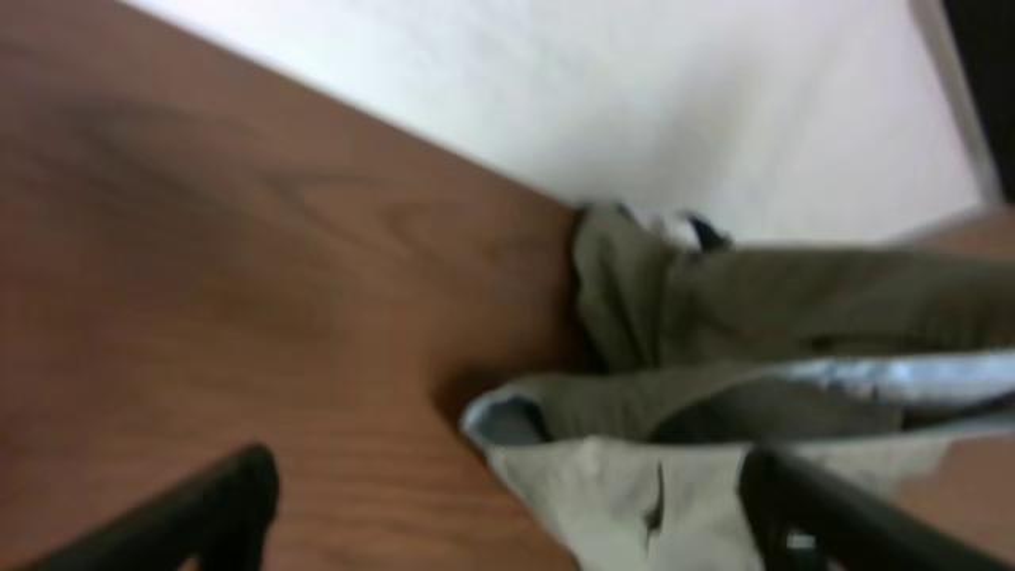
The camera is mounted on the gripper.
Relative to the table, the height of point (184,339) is 0cm.
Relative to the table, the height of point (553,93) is 11cm.
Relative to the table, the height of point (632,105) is 14cm.
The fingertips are 23cm off the table.
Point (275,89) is 0cm above the table.
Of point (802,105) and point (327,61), point (802,105) is higher.
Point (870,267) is 26cm above the table.
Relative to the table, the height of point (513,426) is 4cm.
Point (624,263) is 4cm above the table.
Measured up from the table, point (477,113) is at 5cm.
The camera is 31cm above the table.
